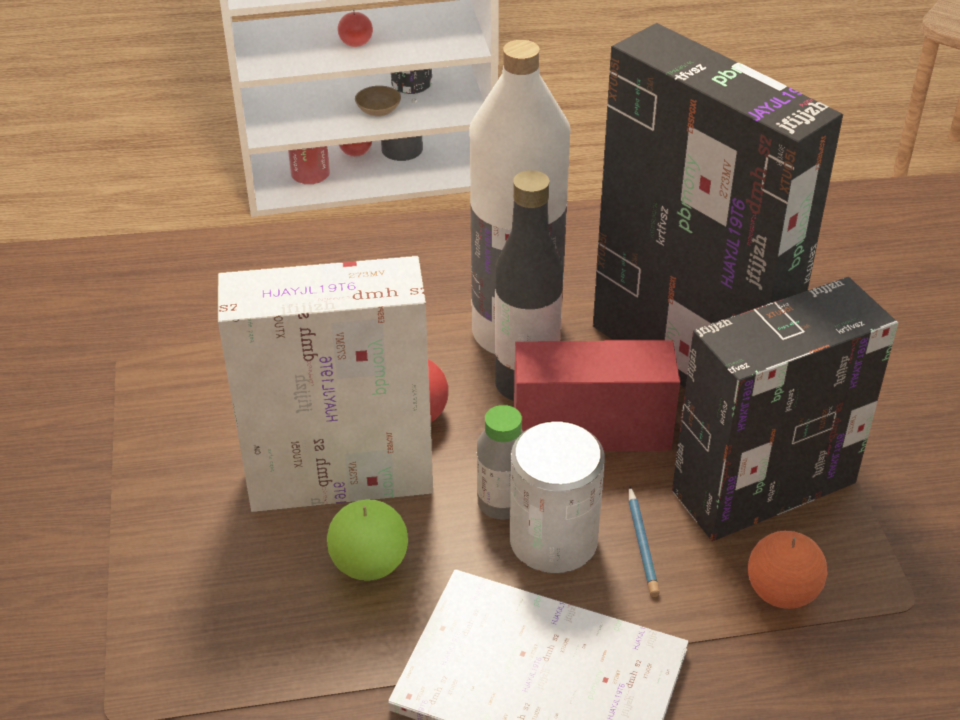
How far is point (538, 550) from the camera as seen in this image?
44.69 inches

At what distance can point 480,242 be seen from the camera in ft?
4.18

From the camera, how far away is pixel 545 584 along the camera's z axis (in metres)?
1.15

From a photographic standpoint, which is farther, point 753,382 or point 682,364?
point 682,364

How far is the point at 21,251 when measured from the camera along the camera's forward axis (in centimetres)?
147.5

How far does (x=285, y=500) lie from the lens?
3.942 ft

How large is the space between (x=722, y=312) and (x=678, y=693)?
1.109 ft

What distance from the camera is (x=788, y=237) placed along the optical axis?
44.60 inches

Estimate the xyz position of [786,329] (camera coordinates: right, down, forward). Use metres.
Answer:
(0.239, -0.024, 1.092)

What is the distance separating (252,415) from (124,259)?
41.4cm

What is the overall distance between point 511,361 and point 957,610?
433 millimetres

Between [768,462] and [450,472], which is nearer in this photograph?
[768,462]

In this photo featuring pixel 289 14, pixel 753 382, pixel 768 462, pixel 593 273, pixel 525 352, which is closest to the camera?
pixel 753 382

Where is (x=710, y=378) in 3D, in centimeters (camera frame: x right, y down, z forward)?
(18.0, 1.4, 109.1)

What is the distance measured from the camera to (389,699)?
1054mm

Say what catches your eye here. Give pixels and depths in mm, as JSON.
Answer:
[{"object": "bottle", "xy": [526, 279], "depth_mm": 1205}, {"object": "book", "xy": [533, 661], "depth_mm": 1079}]

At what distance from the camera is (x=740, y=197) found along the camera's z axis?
1138 millimetres

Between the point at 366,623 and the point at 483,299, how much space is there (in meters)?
0.34
